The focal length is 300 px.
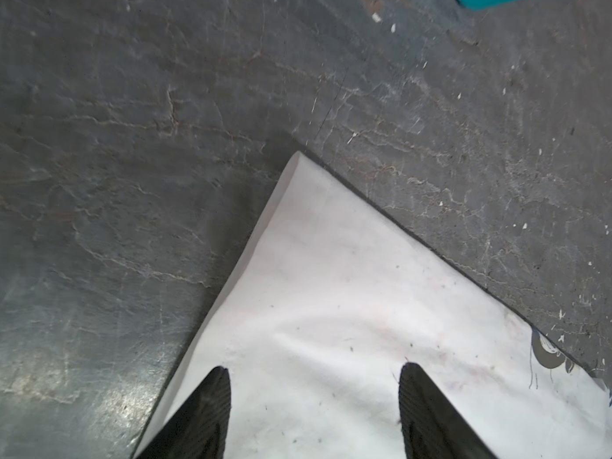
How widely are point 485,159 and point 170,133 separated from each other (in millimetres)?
233

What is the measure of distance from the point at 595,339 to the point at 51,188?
1.657 ft

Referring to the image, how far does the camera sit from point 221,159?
14.9 centimetres

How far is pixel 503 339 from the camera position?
9.93 inches

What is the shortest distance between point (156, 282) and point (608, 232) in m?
0.474

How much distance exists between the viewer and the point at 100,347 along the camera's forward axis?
13.2 cm

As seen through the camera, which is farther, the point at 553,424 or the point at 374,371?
the point at 553,424

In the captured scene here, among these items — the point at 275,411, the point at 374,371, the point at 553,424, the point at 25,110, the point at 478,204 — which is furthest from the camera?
the point at 553,424

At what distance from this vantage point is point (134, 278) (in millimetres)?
136

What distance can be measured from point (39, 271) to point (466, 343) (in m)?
0.267

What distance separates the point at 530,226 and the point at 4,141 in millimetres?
360

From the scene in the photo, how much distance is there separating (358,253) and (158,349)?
11.8cm

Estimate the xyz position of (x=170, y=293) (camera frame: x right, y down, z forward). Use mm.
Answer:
(-64, 28, 143)

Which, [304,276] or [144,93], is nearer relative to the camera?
[144,93]

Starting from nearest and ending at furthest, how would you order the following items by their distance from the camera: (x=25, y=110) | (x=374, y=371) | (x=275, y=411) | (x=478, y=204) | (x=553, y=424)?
1. (x=25, y=110)
2. (x=275, y=411)
3. (x=374, y=371)
4. (x=478, y=204)
5. (x=553, y=424)

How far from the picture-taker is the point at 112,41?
12.8 cm

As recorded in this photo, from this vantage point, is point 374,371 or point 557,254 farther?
point 557,254

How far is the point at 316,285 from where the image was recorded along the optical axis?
0.174 metres

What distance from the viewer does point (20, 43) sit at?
0.381 feet

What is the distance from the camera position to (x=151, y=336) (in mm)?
141

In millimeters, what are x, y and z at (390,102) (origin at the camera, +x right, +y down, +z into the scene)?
(57, -79, 192)

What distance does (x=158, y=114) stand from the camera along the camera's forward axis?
13.7 centimetres

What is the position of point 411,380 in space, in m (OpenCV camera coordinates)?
(0.031, 0.041, 0.086)
